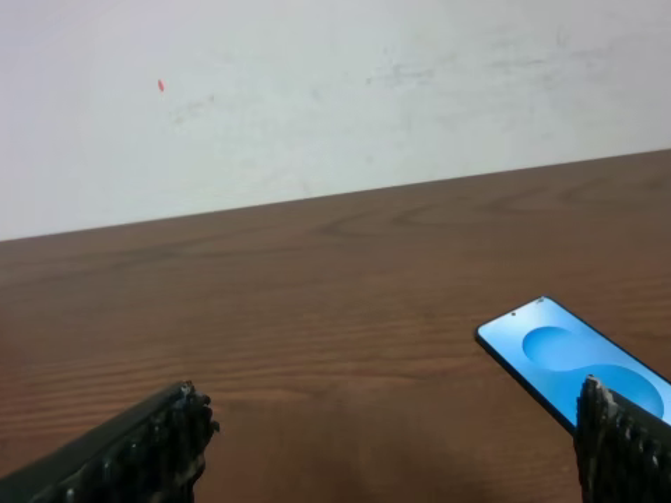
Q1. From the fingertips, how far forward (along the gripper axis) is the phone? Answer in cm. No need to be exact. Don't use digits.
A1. nineteen centimetres

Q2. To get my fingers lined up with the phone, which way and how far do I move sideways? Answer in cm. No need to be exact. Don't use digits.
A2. eleven centimetres right

